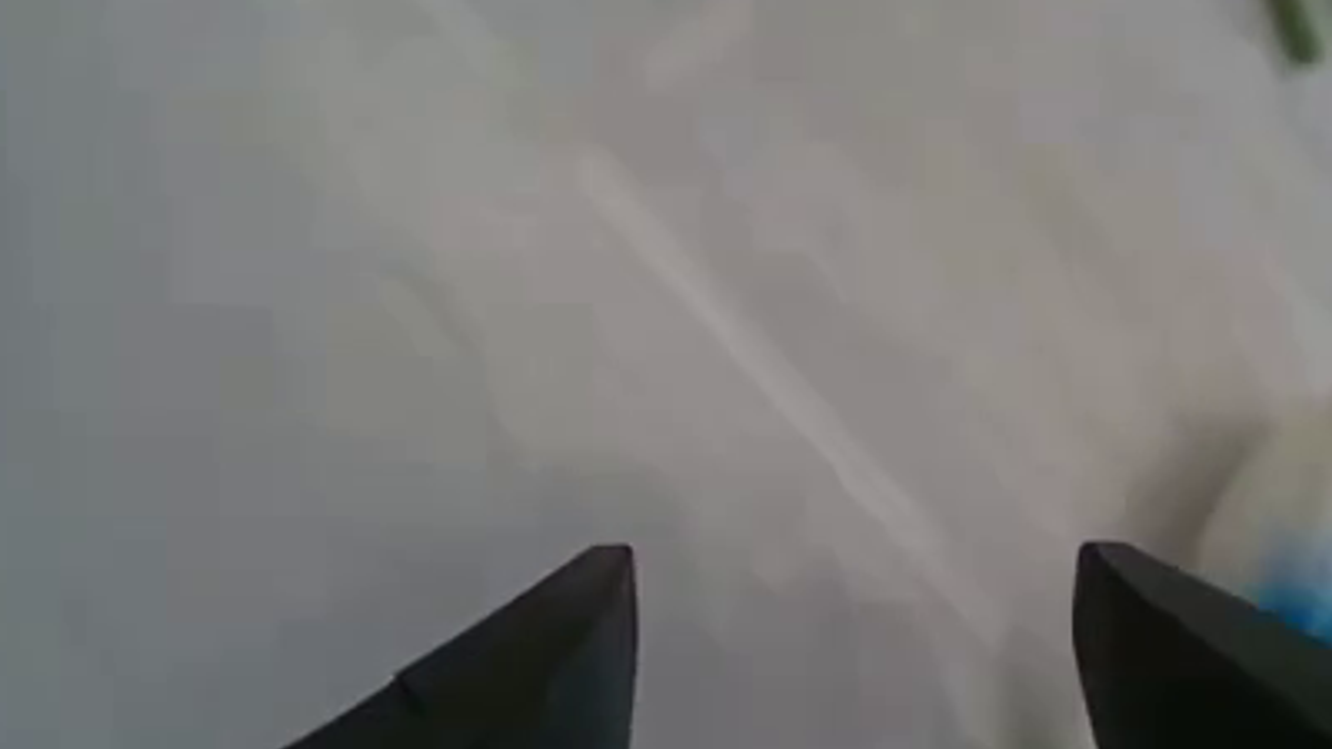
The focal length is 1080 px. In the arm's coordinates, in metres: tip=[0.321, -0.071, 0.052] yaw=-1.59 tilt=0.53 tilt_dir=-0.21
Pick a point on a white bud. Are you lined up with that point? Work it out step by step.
White bud: at (1327, 537)
Where the gripper would land: (770, 594)
Gap right in the image ≈ 0.092 m
Gap up in the image ≈ 0.010 m
Image right, in the arm's axes = (cos(yaw), sin(yaw)) = (cos(-1.59), sin(-1.59)) = (-0.019, -1.000)
Image up, in the arm's axes = (-sin(yaw), cos(yaw)) = (1.000, -0.019)
Move = gap right × image right + gap up × image up = 0.092 × (-0.019, -1.000) + 0.010 × (1.000, -0.019) = (0.008, -0.092) m
New position = tip + move = (0.321, -0.071) + (0.008, -0.092) = (0.329, -0.163) m
Length of the move = √(0.008² + (-0.092)²) = 0.092 m
Lined up (within 0.02 m)? 0.092 ≥ 0.02, so no
